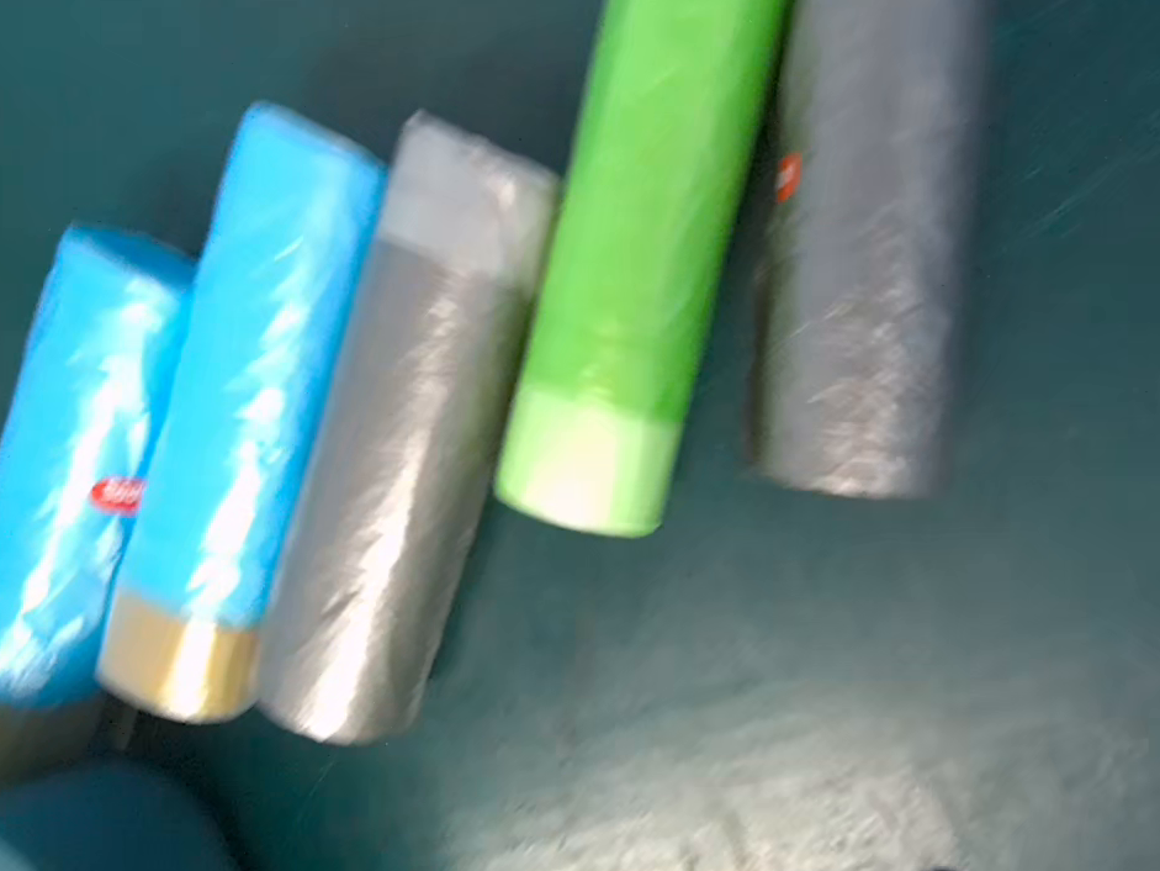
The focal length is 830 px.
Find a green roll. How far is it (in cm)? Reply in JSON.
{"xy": [692, 25], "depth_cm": 19.0}
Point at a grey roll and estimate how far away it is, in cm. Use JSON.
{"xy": [889, 45], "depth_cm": 17.9}
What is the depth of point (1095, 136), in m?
0.210
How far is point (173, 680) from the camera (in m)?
0.226
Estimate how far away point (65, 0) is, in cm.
26.4
